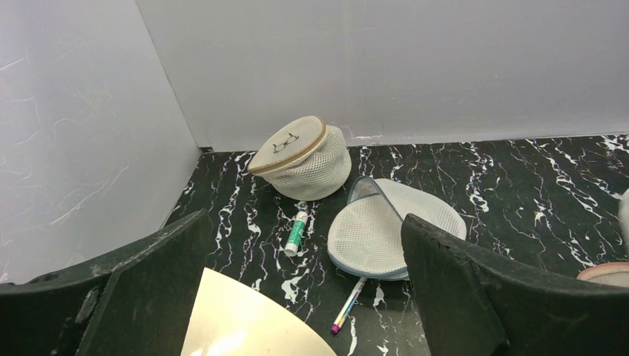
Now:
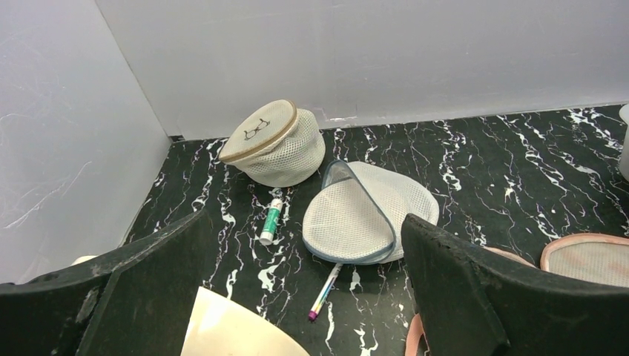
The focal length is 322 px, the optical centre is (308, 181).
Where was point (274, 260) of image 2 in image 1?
[298, 272]
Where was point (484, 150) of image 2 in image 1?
[513, 173]
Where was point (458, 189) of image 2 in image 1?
[486, 211]
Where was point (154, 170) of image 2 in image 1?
[184, 179]
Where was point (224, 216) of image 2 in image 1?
[250, 226]
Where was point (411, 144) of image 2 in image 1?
[437, 165]
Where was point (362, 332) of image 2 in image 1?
[385, 349]
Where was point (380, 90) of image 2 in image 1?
[407, 110]
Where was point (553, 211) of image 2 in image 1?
[587, 238]
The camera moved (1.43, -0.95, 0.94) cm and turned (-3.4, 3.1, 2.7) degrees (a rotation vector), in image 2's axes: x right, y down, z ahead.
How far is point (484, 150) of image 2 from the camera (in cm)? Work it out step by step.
Match in image 1: (513, 173)
Lens distortion: small
With the camera's turn undone = (513, 173) rotated by (3.4, -3.1, -2.7) degrees = (489, 145)
Parallax in x = 489 - 484 = 5 px, too small to triangulate
Depth ~ 59.0 cm
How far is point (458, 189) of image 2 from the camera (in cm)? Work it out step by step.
Match in image 1: (486, 211)
Lens distortion: small
With the camera's turn undone = (486, 211) rotated by (3.4, -3.1, -2.7) degrees = (464, 184)
Parallax in x = 464 - 458 = 6 px, too small to triangulate
Depth ~ 53.2 cm
